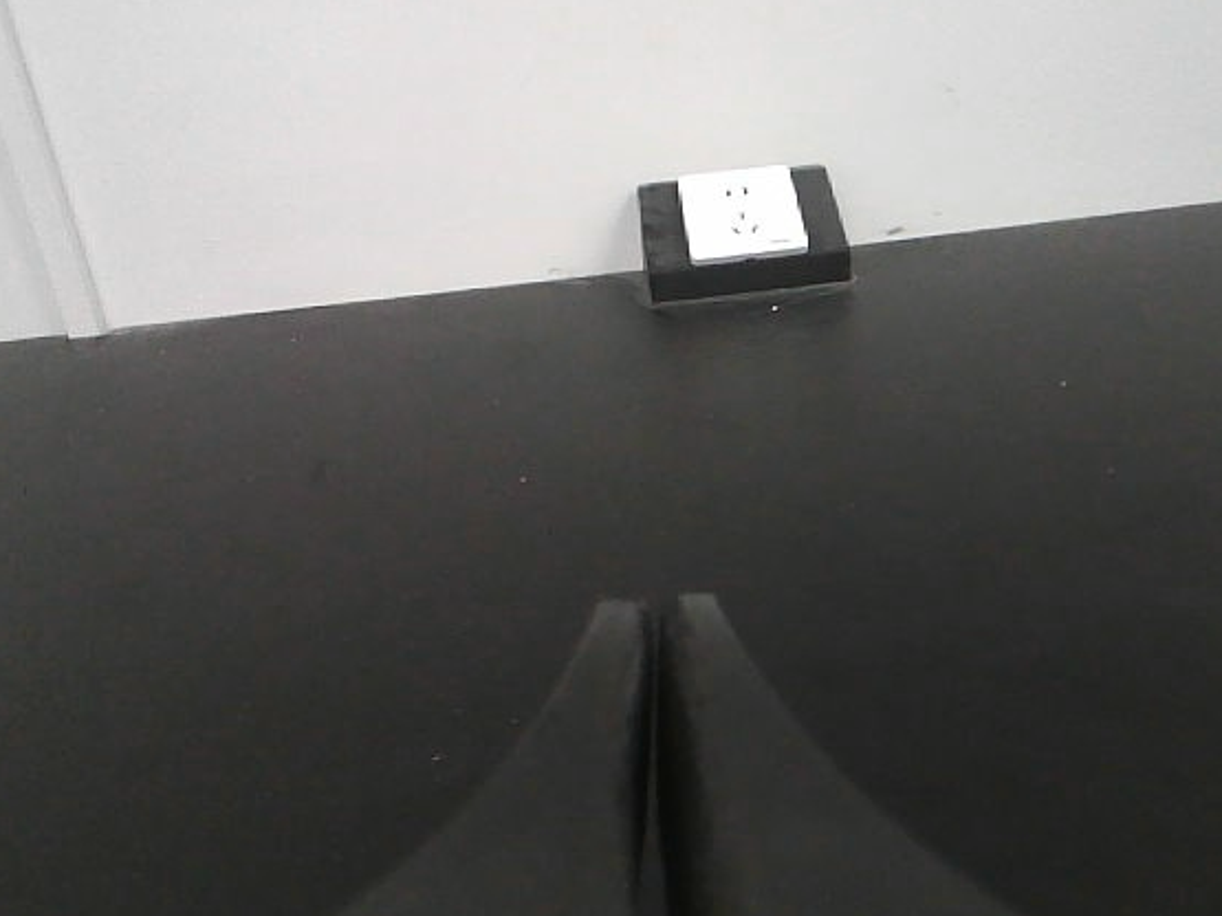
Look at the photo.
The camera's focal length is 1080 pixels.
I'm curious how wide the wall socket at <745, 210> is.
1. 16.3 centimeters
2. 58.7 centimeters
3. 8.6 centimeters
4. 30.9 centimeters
3
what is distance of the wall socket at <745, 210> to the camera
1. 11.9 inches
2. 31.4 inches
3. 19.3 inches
2
